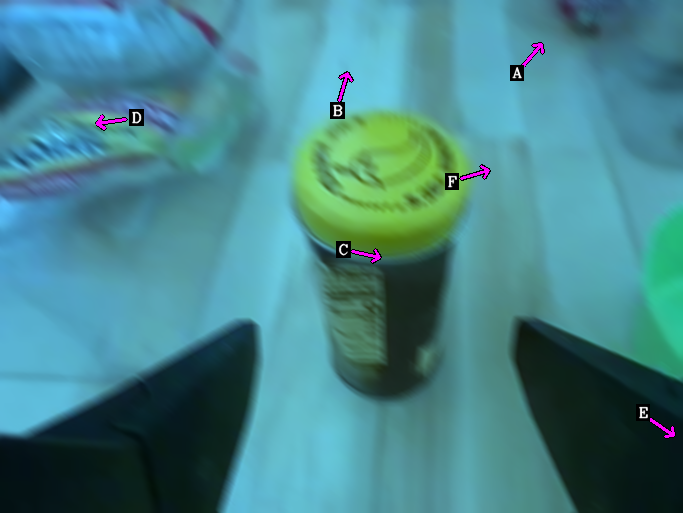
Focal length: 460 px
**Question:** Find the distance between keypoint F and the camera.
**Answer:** approx. 27.9 centimetres

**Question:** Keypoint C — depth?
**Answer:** approx. 11.7 centimetres

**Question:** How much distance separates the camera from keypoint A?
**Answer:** approx. 36.5 centimetres

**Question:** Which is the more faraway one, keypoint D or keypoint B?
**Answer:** keypoint B

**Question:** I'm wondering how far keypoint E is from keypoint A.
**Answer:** approx. 37.9 centimetres

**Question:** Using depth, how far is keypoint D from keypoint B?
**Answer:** approx. 19.2 centimetres

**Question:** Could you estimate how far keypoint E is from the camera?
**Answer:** approx. 6.1 centimetres

